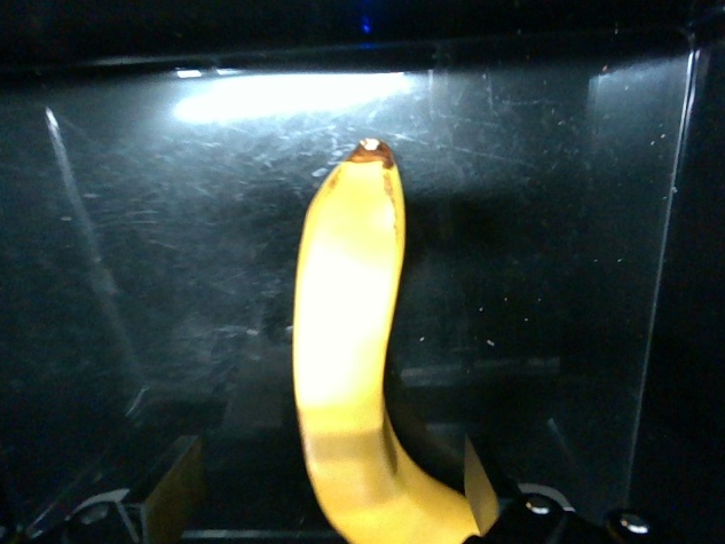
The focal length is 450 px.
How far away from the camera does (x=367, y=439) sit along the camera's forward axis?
15.7cm

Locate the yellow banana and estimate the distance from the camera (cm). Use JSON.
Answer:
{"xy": [344, 340], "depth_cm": 14.6}

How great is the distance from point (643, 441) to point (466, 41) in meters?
0.18

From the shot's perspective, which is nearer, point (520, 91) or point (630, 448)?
point (520, 91)

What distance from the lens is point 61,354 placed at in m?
0.20

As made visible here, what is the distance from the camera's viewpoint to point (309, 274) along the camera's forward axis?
142 mm

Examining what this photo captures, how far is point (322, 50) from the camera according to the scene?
15.3cm

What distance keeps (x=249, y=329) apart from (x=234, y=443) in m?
0.06

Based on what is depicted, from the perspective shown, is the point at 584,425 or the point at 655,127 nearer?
the point at 655,127

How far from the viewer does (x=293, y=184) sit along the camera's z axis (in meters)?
0.17

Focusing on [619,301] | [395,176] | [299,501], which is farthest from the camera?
[299,501]

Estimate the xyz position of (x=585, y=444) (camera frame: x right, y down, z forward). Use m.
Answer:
(0.100, 0.078, 0.197)

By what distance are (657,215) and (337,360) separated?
0.432 feet

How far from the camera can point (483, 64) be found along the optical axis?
0.502 ft

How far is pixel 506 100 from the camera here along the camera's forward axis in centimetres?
15.6

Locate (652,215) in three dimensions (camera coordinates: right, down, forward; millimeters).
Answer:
(110, -21, 166)

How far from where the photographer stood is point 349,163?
142mm

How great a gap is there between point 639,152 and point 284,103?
13.0cm
